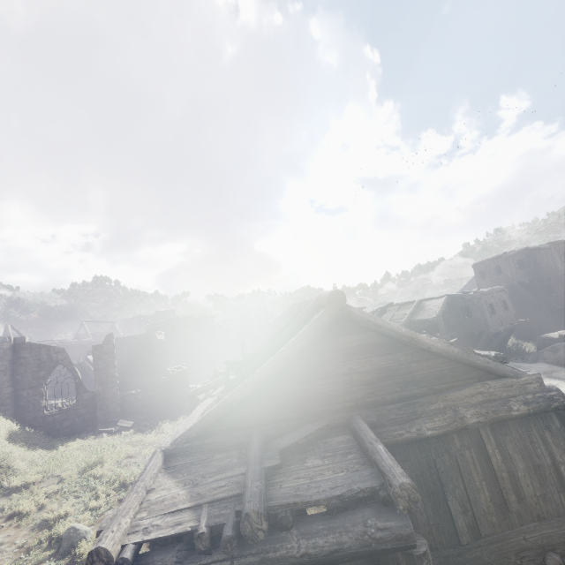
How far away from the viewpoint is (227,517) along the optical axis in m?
4.35

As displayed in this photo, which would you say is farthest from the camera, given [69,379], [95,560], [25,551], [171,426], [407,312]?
[69,379]

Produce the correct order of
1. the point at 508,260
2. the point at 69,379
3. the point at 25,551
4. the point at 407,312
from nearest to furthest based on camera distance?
1. the point at 25,551
2. the point at 407,312
3. the point at 508,260
4. the point at 69,379

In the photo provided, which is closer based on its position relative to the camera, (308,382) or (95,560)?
(95,560)

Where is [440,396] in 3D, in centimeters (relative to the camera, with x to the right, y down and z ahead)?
(366, 266, 656)

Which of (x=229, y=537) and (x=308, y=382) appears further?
(x=308, y=382)

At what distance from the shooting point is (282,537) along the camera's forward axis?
13.5ft

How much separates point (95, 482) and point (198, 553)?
10.9 meters

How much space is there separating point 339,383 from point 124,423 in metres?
17.7

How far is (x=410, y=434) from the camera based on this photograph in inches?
248

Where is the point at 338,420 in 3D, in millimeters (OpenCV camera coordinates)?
(1270, 3131, 6402)

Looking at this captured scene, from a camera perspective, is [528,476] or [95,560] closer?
[95,560]

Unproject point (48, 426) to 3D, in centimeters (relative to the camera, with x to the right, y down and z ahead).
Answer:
(-1458, 898, 1758)

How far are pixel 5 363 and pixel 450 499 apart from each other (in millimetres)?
23027

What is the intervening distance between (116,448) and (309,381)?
42.5 feet

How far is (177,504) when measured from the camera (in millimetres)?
4754

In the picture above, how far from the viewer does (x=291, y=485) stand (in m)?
4.80

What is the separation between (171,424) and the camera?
18172 mm

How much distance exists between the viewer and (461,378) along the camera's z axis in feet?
22.0

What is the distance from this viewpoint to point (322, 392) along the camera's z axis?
21.7ft

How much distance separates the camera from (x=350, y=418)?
21.0ft

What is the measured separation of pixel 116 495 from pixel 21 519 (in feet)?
9.07

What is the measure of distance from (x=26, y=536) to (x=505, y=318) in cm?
2955
